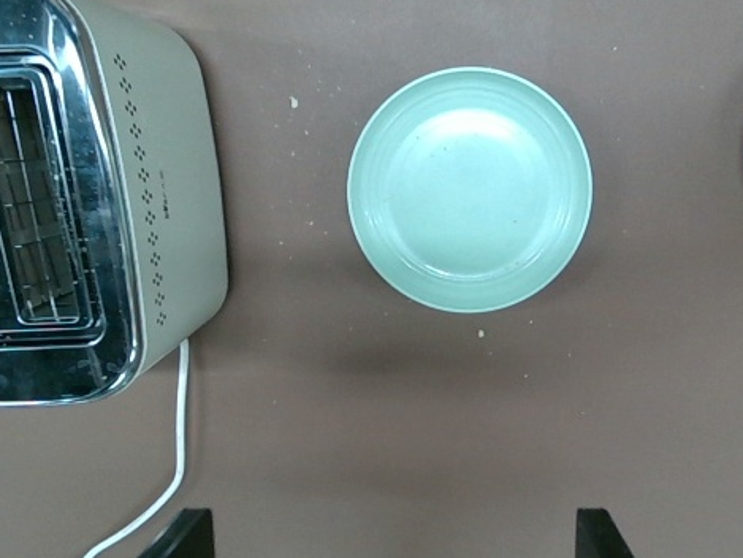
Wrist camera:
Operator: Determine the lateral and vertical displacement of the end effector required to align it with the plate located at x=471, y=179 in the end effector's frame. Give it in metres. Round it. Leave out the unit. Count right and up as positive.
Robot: (0.04, 0.12)
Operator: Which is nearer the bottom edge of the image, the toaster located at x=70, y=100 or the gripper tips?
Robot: the gripper tips
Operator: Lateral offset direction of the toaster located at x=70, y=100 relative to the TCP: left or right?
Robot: left
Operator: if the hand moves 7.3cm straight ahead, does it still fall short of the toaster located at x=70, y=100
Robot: yes
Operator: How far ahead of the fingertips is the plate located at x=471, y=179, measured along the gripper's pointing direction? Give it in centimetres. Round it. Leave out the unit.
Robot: 36
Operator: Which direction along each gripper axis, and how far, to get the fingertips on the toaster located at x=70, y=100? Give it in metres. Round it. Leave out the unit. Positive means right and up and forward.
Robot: (-0.19, 0.15, 0.18)
